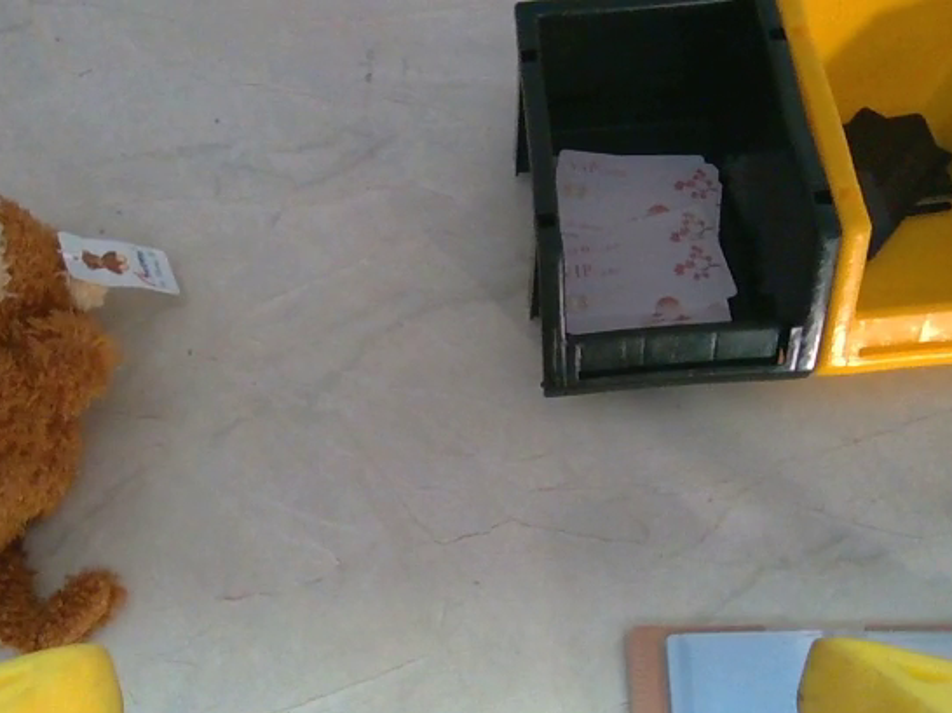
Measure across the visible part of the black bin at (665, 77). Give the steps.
Physical size: about 11.8 cm
Edges: (534, 199), (825, 176)
Size in the image = sqrt((825 - 534)^2 + (199 - 176)^2) = 292 px
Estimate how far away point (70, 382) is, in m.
0.307
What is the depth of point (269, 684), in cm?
30.0
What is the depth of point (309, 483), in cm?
33.0
